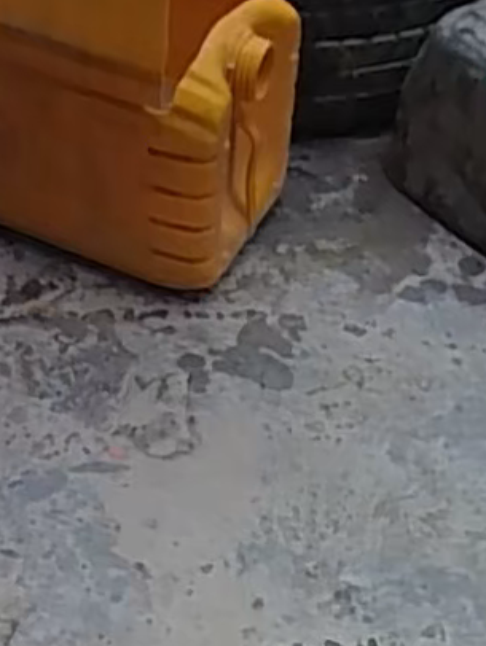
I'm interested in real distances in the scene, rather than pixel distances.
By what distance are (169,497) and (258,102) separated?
380 millimetres

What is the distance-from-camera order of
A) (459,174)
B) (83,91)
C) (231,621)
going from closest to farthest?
1. (231,621)
2. (83,91)
3. (459,174)

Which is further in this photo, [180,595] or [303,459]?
[303,459]

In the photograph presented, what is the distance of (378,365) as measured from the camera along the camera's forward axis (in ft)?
3.175

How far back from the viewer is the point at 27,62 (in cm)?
84.6

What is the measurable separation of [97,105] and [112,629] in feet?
1.478

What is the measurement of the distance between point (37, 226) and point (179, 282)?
168 mm

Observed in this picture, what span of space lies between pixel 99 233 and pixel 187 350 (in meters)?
0.148

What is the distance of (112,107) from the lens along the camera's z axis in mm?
856

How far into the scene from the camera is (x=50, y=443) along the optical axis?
0.875 m

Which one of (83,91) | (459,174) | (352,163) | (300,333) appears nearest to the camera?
(83,91)

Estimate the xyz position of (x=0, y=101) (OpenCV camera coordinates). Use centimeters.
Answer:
(-22.4, -20.5, 88.7)

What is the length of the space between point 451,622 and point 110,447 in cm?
32.8

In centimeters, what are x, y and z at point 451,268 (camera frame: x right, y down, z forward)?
(22.5, -5.9, 107.9)

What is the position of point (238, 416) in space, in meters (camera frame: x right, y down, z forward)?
(-0.005, 0.088, 0.912)

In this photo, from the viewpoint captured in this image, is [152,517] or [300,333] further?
[300,333]

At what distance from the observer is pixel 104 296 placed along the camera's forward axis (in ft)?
3.317

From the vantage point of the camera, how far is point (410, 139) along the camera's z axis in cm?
111.2

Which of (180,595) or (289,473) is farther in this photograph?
(289,473)

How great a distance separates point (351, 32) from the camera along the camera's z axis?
43.26 inches

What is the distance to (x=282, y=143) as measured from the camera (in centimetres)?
102.2

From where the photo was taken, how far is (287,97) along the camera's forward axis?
0.980 m

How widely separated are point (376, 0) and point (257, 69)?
0.244 m
